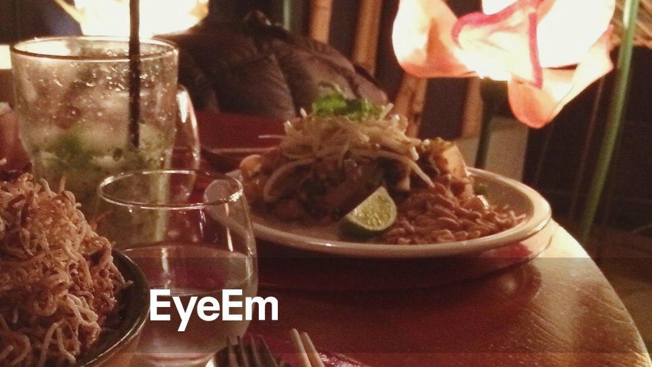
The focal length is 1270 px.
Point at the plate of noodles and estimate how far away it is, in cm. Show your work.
Location: (392, 166)
Edges: (239, 163), (550, 215)
Size in the image = sqrt((550 - 239)^2 + (215 - 163)^2) = 315 px
True size: about 27.5 cm
Depth = focal length * true size / size in the image = 1270 * 27.5 / 315 = 110.9 cm
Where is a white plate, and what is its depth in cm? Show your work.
Location: (441, 249)
Edges: (260, 239), (550, 210)
Size in the image = sqrt((550 - 260)^2 + (239 - 210)^2) = 291 px
True size: about 22.9 cm
Depth = focal length * true size / size in the image = 1270 * 22.9 / 291 = 99.9 cm
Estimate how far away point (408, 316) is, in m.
0.874
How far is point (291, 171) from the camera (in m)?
1.110
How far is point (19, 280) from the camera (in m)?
0.563
